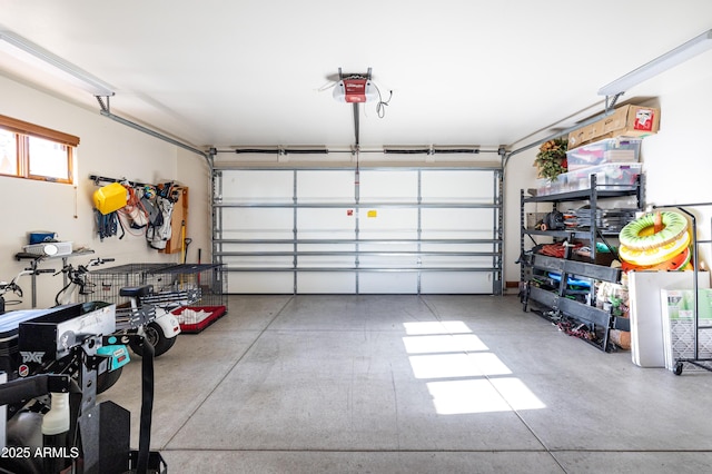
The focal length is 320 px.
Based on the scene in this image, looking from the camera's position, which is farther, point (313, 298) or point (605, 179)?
point (313, 298)

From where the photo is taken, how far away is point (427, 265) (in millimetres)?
6109

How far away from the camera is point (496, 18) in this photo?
2.30m

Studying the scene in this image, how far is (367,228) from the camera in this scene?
6.11 metres

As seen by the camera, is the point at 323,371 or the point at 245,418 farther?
the point at 323,371

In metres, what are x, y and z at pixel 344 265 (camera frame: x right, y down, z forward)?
(-0.22, 0.54, 6.14)

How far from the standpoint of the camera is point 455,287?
6137mm

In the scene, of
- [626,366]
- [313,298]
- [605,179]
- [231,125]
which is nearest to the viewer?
[626,366]

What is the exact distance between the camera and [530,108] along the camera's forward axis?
4086 millimetres

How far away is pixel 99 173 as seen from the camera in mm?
4383

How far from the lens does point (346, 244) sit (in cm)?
612

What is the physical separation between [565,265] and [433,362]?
235 cm

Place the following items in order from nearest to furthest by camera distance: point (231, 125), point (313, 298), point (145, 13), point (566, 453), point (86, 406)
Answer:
point (86, 406), point (566, 453), point (145, 13), point (231, 125), point (313, 298)

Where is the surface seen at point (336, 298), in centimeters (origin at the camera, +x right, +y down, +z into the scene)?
(-35, 112, 582)

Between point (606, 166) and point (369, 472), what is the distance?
4.16m

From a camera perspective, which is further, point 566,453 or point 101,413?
point 566,453

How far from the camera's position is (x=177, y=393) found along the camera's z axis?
2496mm

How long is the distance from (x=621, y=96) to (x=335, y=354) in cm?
424

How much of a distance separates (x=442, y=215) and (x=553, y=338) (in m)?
2.92

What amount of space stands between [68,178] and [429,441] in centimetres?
487

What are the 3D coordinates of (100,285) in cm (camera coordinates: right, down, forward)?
(-330, 62, 416)

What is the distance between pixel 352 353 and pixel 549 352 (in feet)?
6.64

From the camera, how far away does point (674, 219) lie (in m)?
3.13
